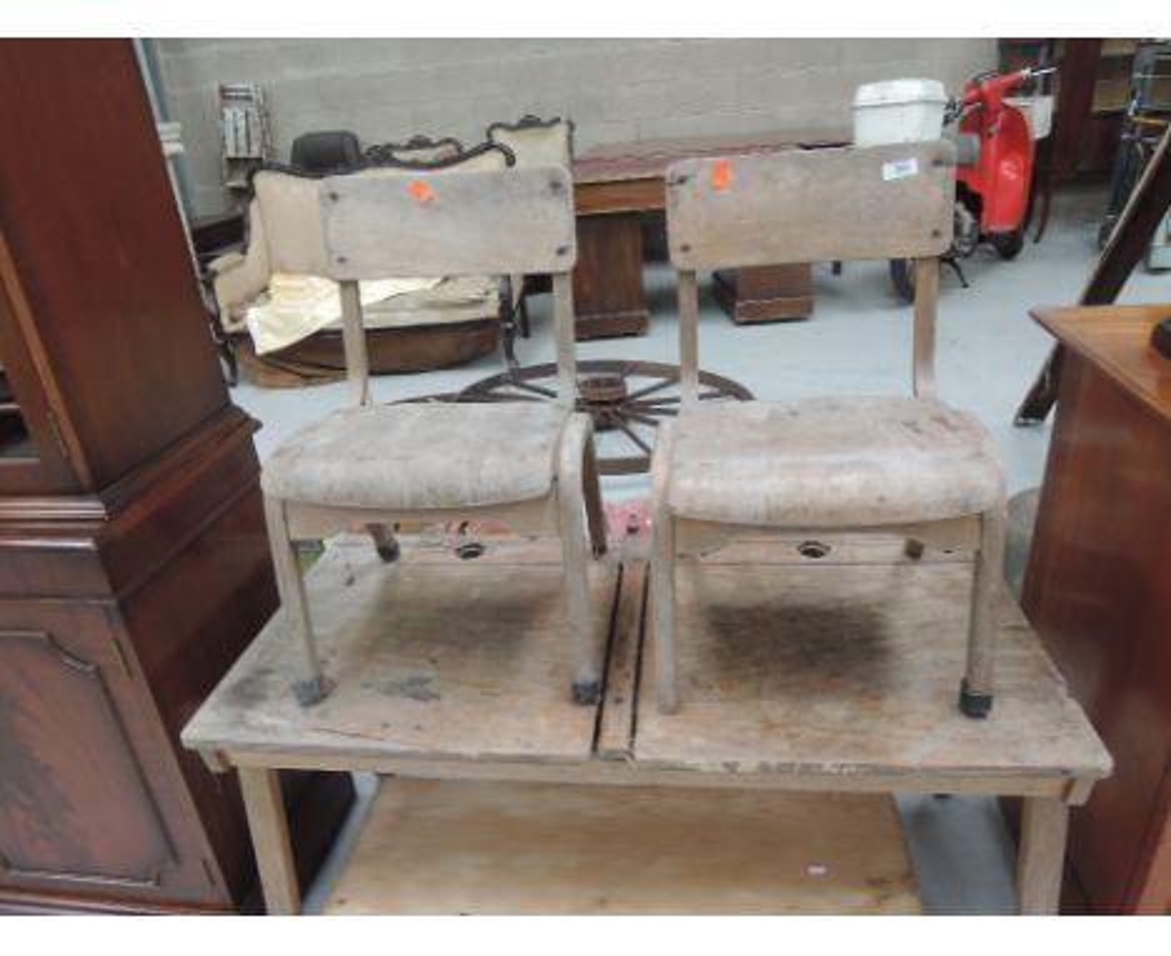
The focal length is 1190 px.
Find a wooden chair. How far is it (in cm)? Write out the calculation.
Pixel: (821, 434)
Edges: (796, 153), (962, 709)
Apparent size = sqrt((962 - 796)^2 + (709 - 153)^2) = 580 px
True size: about 60.3 cm
Depth = focal length * true size / apparent size = 1190 * 60.3 / 580 = 123.7 cm
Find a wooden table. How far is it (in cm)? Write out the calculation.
Pixel: (739, 719)
Edges: (228, 681), (1084, 719)
Apparent size = sqrt((1084 - 228)^2 + (719 - 681)^2) = 857 px
True size: about 93.0 cm
Depth = focal length * true size / apparent size = 1190 * 93.0 / 857 = 129.1 cm
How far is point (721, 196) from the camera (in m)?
1.43
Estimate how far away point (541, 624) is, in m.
1.42
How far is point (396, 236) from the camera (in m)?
1.48
